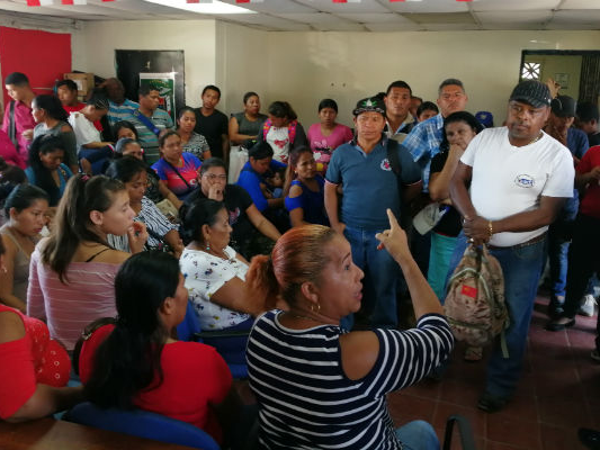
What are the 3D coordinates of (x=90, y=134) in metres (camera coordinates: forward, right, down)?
(4.93, -1.98, -0.86)

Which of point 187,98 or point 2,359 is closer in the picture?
point 2,359

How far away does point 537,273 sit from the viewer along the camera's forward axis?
106 inches

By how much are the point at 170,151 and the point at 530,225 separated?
2770 mm

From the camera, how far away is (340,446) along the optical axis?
4.52 ft

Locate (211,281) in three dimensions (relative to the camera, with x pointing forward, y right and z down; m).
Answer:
(2.37, -0.40, 0.26)

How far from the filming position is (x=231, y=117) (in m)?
6.51

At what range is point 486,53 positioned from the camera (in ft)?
23.6

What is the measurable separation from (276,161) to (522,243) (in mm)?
2938

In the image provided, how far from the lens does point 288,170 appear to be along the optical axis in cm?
425

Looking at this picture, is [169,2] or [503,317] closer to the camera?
[503,317]

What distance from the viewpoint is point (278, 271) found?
1493 mm

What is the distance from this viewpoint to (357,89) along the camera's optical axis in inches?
309

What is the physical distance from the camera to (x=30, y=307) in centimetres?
231

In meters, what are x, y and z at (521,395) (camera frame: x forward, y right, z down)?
(3.04, 1.25, 0.96)

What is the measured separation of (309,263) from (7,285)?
179 centimetres

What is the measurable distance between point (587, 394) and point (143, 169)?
2.92 metres

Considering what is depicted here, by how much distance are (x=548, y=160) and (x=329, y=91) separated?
579 centimetres

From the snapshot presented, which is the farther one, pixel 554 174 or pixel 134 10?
pixel 134 10

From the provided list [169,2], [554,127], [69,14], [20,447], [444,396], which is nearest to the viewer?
[20,447]

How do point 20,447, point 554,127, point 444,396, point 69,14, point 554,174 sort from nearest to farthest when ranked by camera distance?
point 20,447 → point 554,174 → point 444,396 → point 554,127 → point 69,14

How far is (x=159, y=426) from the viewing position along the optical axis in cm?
139

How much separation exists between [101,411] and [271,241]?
238 centimetres
